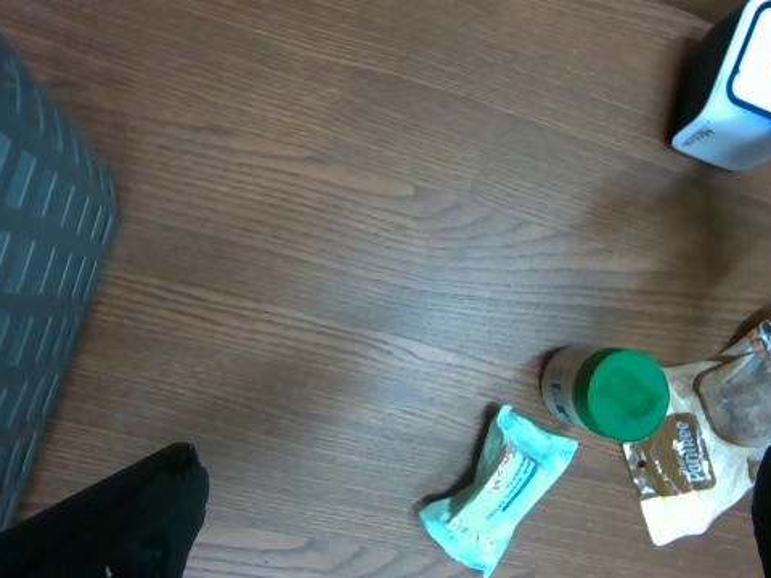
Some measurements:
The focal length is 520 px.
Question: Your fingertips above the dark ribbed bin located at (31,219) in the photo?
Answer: No.

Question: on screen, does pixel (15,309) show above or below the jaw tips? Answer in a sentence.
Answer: In the shot, pixel (15,309) is above the jaw tips.

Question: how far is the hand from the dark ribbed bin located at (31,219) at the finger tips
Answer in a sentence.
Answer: The distance separating the dark ribbed bin from the fingertips is 26.9 cm.

